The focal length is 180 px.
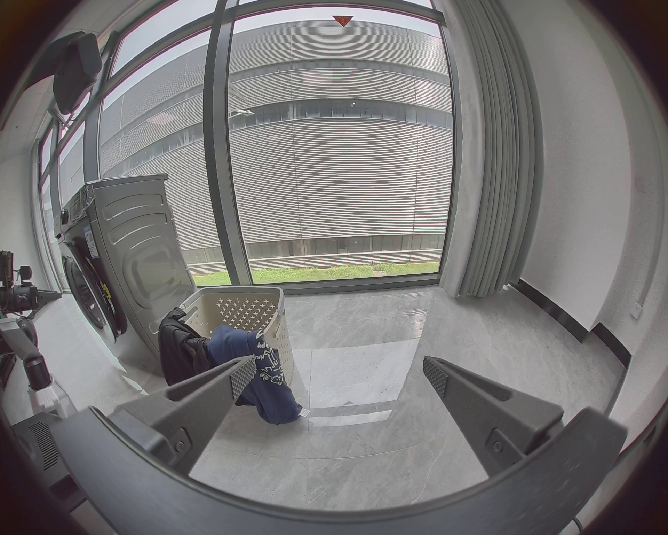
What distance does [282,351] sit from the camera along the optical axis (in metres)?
0.555

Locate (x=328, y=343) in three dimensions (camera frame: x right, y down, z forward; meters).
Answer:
(-0.028, 0.361, 0.819)

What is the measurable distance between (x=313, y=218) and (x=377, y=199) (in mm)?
418

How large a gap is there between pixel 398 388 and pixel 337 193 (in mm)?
1039

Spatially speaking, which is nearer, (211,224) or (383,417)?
(383,417)

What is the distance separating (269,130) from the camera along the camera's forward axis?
0.854 meters

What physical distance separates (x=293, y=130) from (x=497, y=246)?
1400 millimetres

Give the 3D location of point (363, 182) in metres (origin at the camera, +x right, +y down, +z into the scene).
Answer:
(0.176, -0.516, 1.028)

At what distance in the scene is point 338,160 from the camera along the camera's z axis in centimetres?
96.4

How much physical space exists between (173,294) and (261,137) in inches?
37.63

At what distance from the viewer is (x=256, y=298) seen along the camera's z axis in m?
0.639

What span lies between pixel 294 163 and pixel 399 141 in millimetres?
644

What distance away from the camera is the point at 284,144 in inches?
35.51

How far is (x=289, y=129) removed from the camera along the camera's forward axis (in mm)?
865

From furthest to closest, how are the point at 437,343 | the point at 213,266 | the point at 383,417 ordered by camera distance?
the point at 213,266 > the point at 437,343 > the point at 383,417

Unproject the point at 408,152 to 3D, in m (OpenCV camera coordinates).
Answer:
(0.459, -0.709, 0.956)

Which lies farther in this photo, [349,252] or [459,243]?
[349,252]

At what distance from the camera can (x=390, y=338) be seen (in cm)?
82.8

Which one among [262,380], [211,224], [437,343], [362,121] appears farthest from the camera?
[211,224]

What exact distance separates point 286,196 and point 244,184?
277 mm

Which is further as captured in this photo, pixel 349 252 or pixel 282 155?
pixel 349 252

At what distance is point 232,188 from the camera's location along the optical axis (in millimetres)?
967

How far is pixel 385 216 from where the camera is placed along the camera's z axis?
3.695 ft
